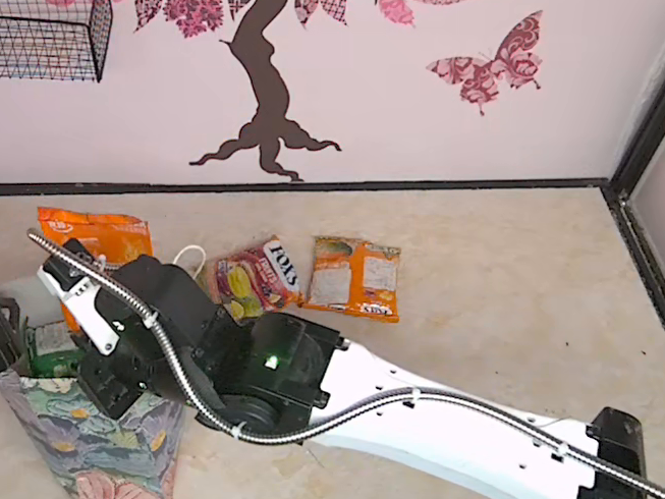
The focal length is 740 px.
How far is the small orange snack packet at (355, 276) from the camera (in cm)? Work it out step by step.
True size ≈ 14.0 cm
Opposite edges: (307, 270), (403, 283)
Size in the image = √((403 − 307)² + (283 − 270)²) = 97 px
Distance from the camera = focal length × true size / size in the image = 740 × 14.0 / 97 = 106.8 cm
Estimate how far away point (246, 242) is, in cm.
115.3
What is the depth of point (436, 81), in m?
1.15
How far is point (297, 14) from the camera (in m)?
1.05
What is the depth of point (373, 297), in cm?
104.7
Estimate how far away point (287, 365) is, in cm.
50.4
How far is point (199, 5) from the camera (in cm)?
103.5
